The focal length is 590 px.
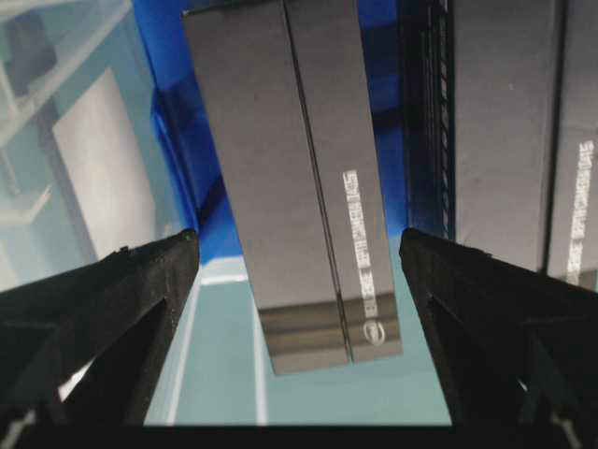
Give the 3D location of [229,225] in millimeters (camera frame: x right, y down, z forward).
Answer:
(-30, 3, 295)

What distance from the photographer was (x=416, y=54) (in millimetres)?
227

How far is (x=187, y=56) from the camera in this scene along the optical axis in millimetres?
252

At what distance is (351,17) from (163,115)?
10.7cm

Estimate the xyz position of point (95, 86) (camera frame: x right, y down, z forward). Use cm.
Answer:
(-6.3, -4.3, 19.3)

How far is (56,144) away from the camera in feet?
0.530

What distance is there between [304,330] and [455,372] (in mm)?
101

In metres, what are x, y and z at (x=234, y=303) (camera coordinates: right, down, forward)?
(-0.027, 0.040, 0.287)

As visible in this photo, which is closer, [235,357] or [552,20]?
[552,20]

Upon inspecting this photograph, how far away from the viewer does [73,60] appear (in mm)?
179

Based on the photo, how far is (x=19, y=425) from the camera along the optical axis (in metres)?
0.085

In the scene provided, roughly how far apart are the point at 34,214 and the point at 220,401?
0.121 metres

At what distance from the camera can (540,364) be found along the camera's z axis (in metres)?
0.088

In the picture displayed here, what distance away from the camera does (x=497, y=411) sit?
0.121m

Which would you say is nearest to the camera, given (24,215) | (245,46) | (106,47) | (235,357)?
(24,215)

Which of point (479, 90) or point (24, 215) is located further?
point (479, 90)

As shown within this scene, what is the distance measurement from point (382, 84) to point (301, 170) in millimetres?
98

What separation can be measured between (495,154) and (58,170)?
134 mm

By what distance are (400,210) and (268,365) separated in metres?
0.106

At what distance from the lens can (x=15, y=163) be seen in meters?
0.141

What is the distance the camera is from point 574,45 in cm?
17.9

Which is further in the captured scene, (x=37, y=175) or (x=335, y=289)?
(x=335, y=289)

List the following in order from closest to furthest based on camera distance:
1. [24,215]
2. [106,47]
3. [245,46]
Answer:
[24,215] → [245,46] → [106,47]
